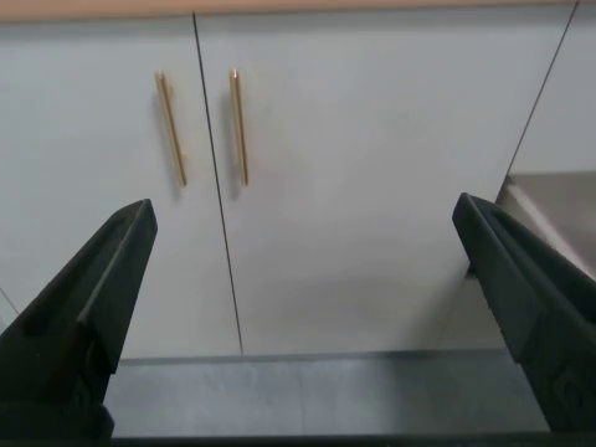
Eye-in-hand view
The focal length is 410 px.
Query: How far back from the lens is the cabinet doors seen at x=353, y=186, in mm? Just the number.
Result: 574
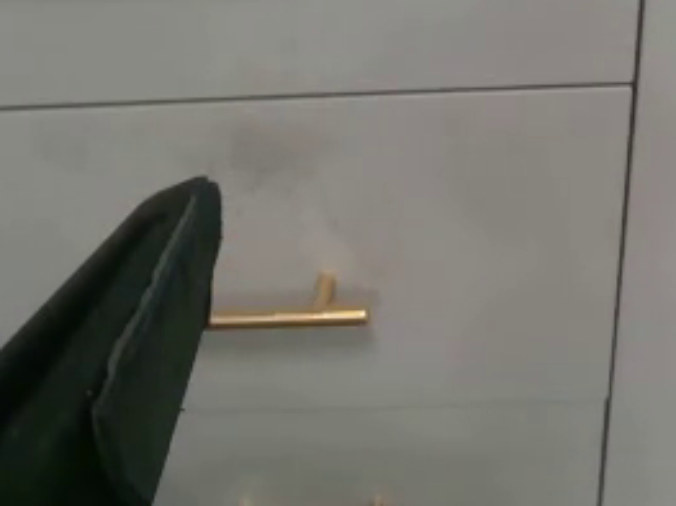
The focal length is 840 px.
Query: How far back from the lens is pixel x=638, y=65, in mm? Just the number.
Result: 372
